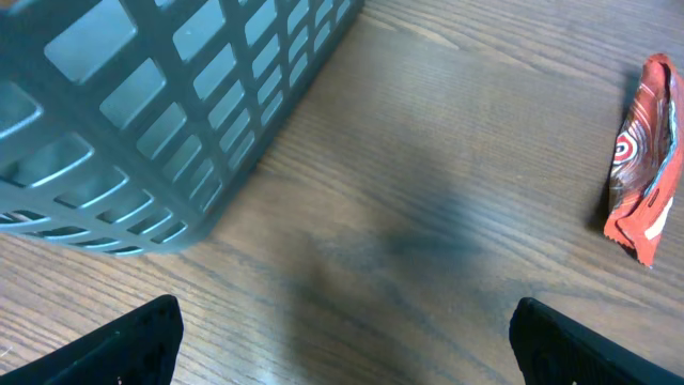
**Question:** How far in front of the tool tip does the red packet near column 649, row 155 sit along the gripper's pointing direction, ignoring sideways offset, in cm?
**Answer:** 15.5 cm

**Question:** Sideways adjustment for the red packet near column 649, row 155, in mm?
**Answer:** Right 212 mm

